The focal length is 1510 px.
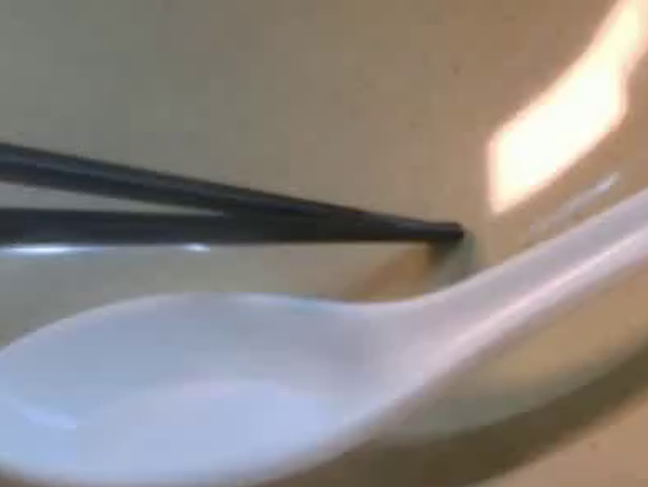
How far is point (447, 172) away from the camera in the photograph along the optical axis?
10.59 inches

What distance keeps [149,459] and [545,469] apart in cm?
6.1

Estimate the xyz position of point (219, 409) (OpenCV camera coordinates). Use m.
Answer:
(-0.016, 0.026, 0.244)

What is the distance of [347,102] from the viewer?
278 millimetres

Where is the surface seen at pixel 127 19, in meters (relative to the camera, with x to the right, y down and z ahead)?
(-0.034, -0.040, 0.279)

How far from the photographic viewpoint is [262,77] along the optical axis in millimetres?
279

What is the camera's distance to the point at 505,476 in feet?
0.738

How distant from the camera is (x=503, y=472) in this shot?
22.6cm

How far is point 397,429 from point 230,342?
0.104 feet

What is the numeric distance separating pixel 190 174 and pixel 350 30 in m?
0.039

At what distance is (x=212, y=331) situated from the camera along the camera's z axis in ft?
0.830

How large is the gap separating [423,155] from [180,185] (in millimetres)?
43

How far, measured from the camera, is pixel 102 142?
280 mm

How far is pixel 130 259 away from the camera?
279 millimetres

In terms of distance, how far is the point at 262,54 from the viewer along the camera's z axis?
0.915 ft

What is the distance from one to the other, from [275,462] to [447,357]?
3.1 cm

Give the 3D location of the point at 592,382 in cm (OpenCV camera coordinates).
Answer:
(4.1, 2.1, 22.9)
